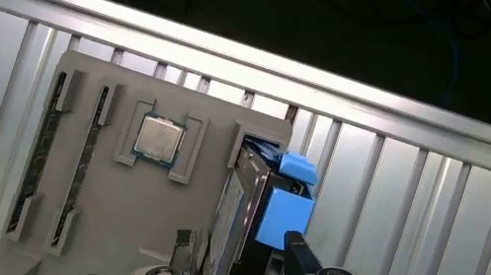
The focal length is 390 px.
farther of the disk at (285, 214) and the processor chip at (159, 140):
processor chip
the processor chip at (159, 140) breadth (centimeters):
3.5
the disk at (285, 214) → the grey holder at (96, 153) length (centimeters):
20.3
